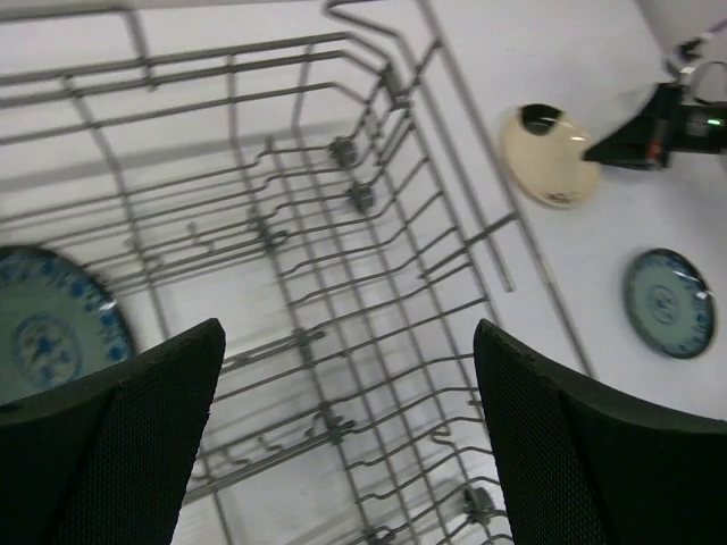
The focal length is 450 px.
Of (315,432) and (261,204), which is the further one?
(261,204)

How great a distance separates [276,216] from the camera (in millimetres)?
461

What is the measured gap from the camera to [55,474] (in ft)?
0.225

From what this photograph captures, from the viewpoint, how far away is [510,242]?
54.9 centimetres

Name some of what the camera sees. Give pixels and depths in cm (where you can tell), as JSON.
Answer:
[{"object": "teal-blue plate", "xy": [668, 302], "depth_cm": 60.0}, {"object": "grey wire dish rack", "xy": [375, 216]}]

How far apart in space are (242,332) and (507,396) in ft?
1.134

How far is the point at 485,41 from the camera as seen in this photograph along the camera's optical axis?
62.6 cm

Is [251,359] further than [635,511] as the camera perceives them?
Yes

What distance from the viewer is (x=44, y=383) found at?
11.49 inches

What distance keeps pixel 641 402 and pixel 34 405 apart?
110 mm

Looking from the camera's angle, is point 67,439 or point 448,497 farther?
point 448,497

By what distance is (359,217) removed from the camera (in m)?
0.492

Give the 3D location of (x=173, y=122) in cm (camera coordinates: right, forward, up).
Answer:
(-19.6, 45.5, 15.9)

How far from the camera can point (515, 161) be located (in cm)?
58.4

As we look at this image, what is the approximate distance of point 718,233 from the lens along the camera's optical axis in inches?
26.53

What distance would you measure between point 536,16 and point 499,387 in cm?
73.8

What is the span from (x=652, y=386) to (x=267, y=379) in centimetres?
48.0

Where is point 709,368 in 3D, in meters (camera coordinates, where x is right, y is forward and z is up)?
(0.469, 0.598, -0.125)
